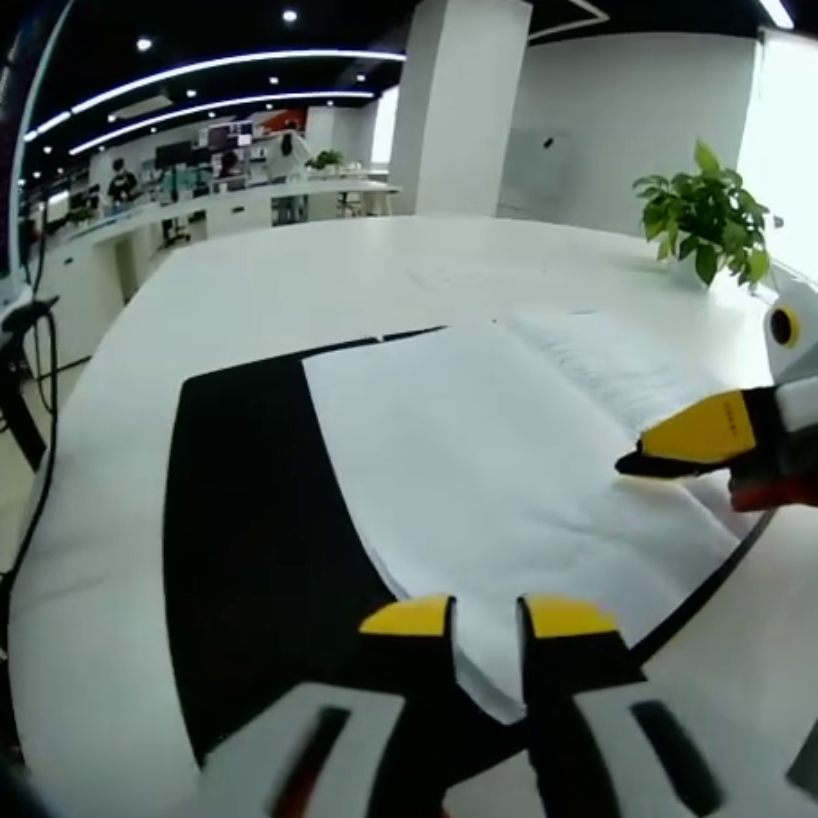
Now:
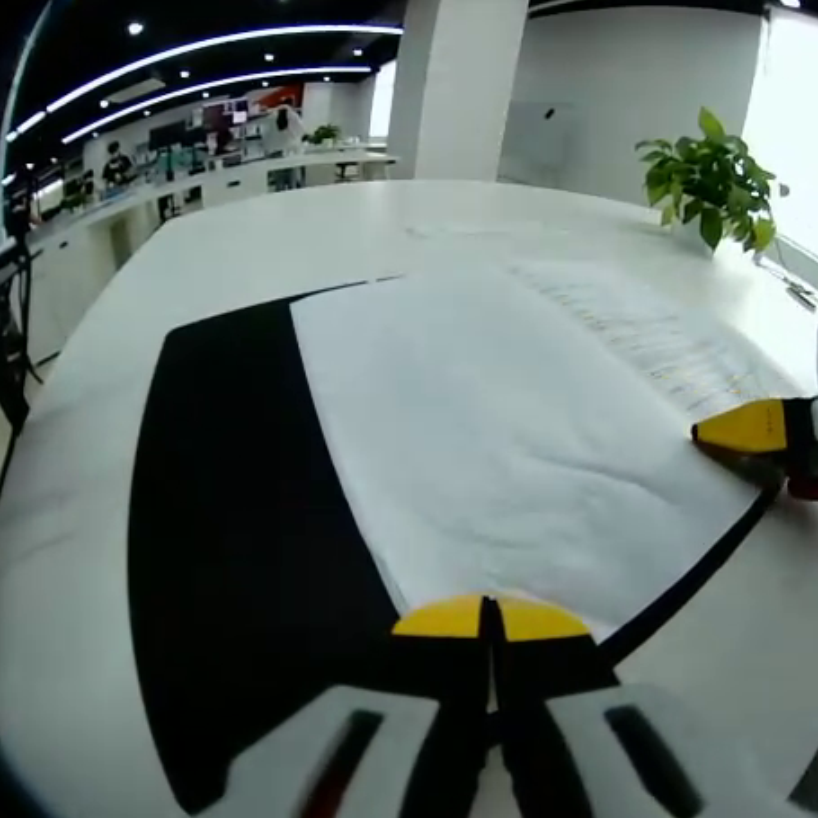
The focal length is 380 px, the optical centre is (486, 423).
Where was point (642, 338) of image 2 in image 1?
[635, 393]
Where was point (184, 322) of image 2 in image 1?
[199, 372]
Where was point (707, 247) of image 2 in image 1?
[702, 283]
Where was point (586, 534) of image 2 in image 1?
[579, 587]
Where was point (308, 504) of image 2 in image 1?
[334, 561]
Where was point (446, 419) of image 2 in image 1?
[455, 483]
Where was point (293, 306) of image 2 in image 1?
[306, 363]
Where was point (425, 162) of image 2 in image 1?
[426, 193]
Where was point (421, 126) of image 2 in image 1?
[422, 157]
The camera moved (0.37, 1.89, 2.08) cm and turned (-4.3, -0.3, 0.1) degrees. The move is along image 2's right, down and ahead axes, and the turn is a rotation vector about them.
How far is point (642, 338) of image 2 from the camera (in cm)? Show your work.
Match in image 1: (635, 393)
Lens distortion: too large to triangulate
Depth by eye ≈ 27.4 cm
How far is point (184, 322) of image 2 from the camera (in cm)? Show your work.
Match in image 1: (199, 372)
Lens distortion: too large to triangulate
Depth by eye ≈ 23.3 cm
